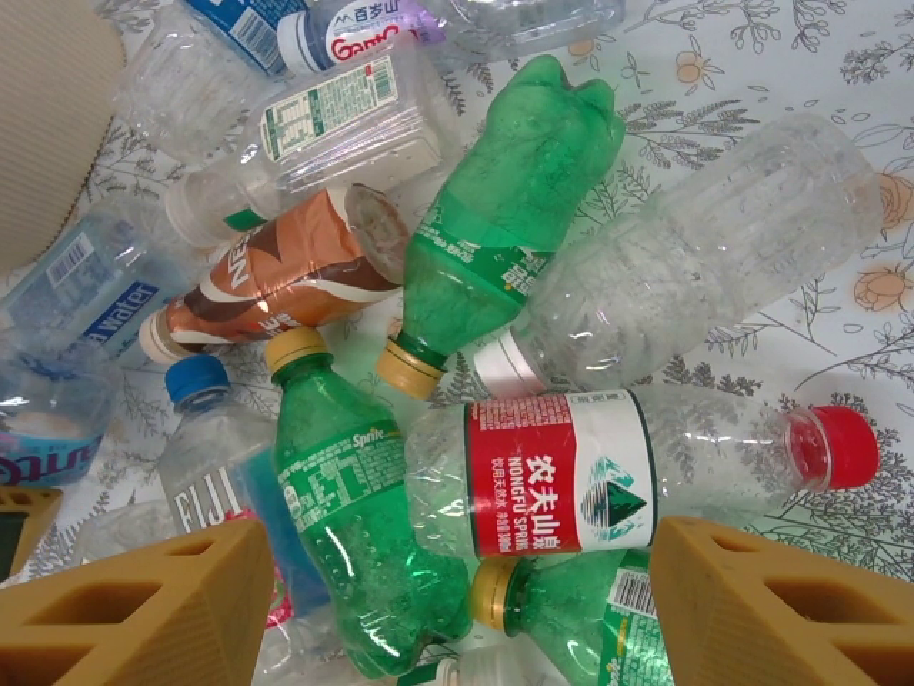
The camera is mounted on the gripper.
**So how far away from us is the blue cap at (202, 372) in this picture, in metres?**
approximately 0.296 metres

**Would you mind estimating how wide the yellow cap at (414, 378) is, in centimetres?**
approximately 1.6 centimetres

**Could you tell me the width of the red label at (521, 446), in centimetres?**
approximately 3.7 centimetres

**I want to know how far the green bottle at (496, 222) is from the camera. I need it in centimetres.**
approximately 23.6 centimetres

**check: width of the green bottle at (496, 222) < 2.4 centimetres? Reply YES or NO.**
NO

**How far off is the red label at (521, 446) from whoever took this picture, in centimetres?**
approximately 20.3 centimetres

